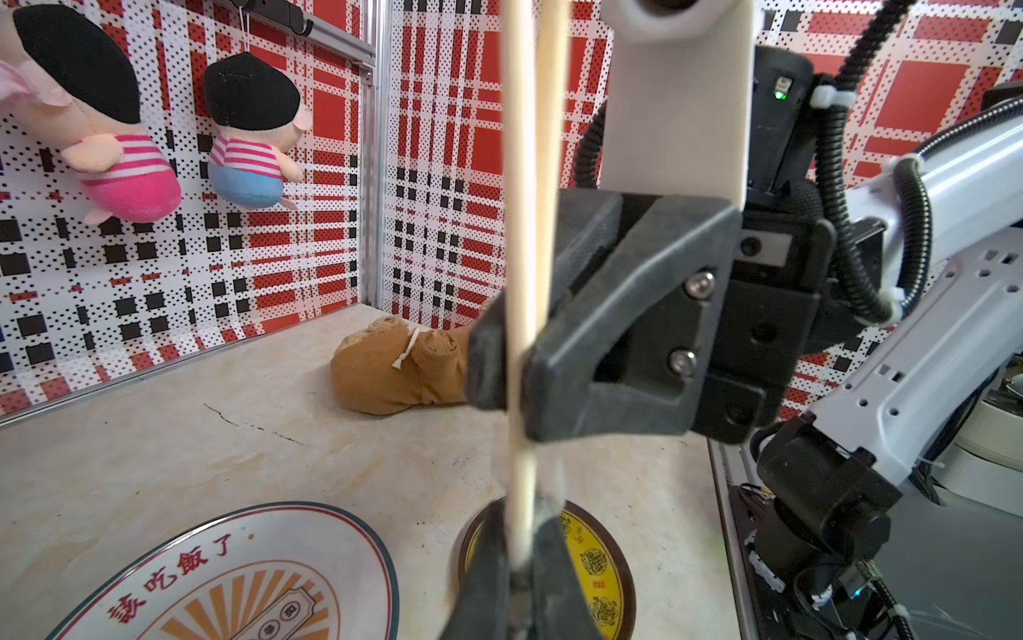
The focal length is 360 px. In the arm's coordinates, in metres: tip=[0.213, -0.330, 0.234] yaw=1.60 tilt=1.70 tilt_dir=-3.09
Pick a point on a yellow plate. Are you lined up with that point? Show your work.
Yellow plate: at (602, 567)
Going straight down, the gripper lands at: (517, 519)
Offset right in the picture ≈ 0.113 m
Offset up in the picture ≈ 0.166 m, ignoring height (the point only appears below the landing spot because of the viewpoint)
Picture right, in the arm's axes = (cos(yaw), sin(yaw)) = (cos(1.60), sin(1.60)) = (-0.029, 1.000)
Picture up, in the arm's axes = (-sin(yaw), cos(yaw)) = (-1.000, -0.029)
Move = offset right * picture right + offset up * picture up = 0.113 * (-0.029, 1.000) + 0.166 * (-1.000, -0.029) = (-0.169, 0.108) m
Goal = tip + move = (0.213, -0.330) + (-0.169, 0.108) = (0.044, -0.222) m
Length of the move = sqrt((-0.169)^2 + 0.108^2) = 0.201 m
Lined up (within 0.02 m)? 0.201 >= 0.02, so no
